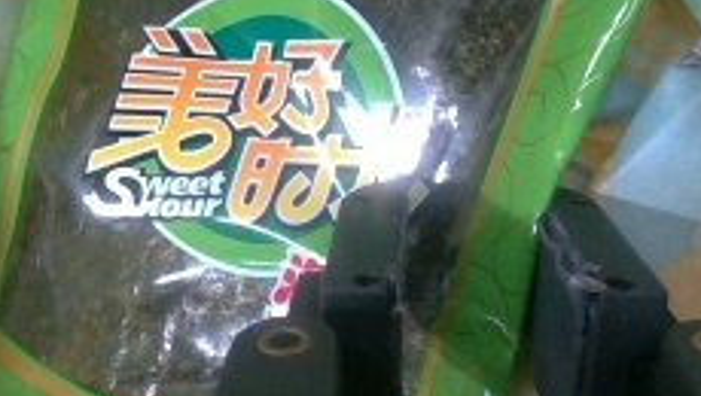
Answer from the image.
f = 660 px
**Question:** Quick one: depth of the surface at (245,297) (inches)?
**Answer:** 4 in

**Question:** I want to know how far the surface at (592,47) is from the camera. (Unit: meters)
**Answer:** 0.08 m

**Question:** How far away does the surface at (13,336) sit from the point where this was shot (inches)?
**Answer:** 5 in

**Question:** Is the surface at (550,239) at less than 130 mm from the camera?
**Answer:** yes

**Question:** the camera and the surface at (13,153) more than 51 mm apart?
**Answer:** yes

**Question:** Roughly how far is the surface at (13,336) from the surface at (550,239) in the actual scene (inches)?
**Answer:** 4 in

